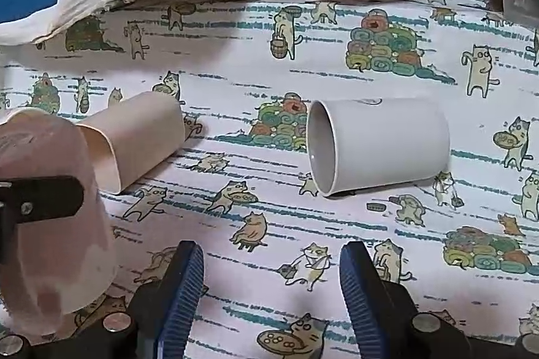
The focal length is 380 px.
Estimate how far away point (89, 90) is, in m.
0.483
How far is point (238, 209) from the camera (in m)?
0.308
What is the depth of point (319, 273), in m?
0.240
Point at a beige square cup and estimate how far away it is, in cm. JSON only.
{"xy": [130, 136], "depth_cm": 32.0}
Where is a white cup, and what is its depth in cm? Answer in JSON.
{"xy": [362, 144], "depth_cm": 28.0}
